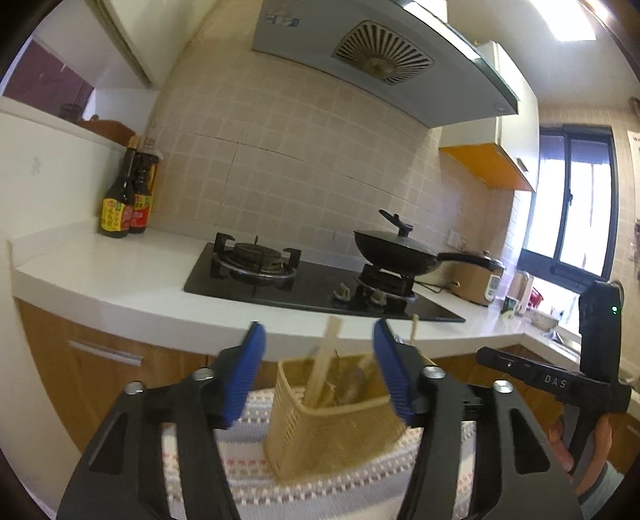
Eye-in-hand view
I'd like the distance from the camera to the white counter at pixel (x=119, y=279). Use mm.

Maybe 300 mm.

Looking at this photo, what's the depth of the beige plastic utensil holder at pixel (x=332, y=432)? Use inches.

Looks like 7.0 in.

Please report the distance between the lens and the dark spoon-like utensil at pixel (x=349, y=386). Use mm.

Close to 265 mm.

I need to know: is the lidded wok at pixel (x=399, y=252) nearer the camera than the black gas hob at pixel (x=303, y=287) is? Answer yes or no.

No

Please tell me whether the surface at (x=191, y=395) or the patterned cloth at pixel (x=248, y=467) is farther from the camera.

The farther one is the patterned cloth at pixel (x=248, y=467).

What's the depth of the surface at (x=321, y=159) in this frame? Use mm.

872 mm from the camera.

